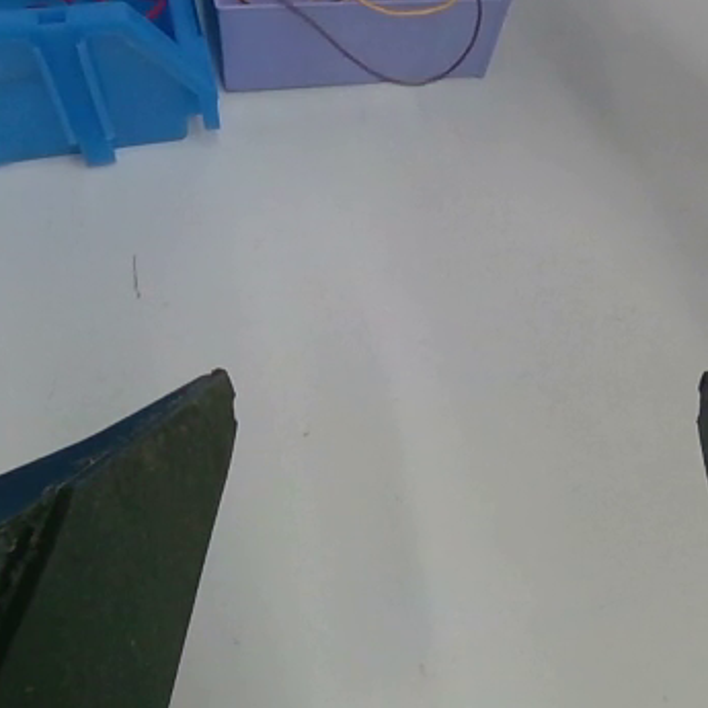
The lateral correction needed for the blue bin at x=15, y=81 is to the left.
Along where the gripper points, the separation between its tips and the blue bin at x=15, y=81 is 231 mm.
